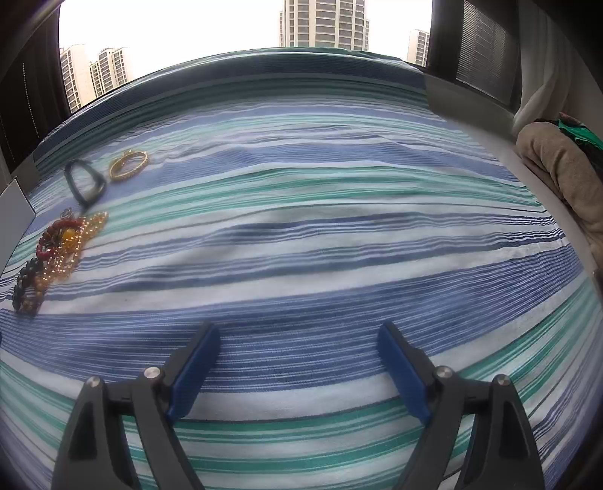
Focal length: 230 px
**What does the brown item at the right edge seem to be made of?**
It seems to be made of soft fabric.

**Distance from camera to the striped cloth seen at (320, 234): does it exceed 240 millimetres? True or false?**
false

**Which is closest to the camera between pixel (139, 253) and pixel (423, 174)?**
Pixel (139, 253) is the nearer one.

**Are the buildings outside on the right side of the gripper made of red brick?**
No, the buildings seen through the window are tall, pale beige high-rises.

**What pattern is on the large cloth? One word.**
Stripes

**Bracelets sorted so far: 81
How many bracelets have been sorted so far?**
So far, 81 bracelets have been sorted.

